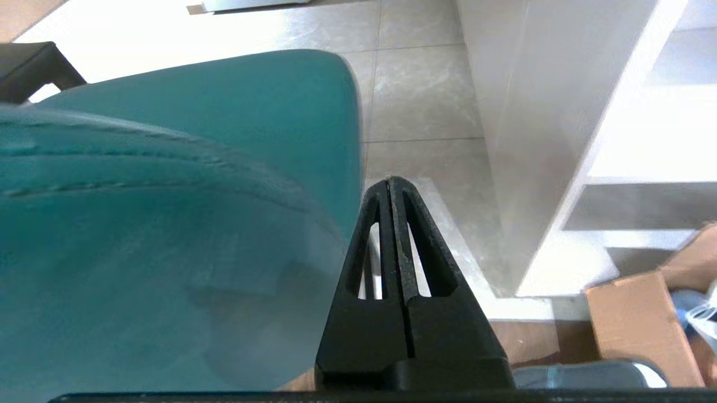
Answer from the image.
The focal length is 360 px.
| pixel x=520, y=357 vs pixel x=498, y=262 farther | pixel x=498, y=262 |
| pixel x=194, y=31 observed depth (mm) | 2028 |
| range pixel x=638, y=262 to pixel x=600, y=117 (mm) | 505 |
| closer to camera (pixel x=638, y=262 vs pixel x=600, y=117) | pixel x=600, y=117 |
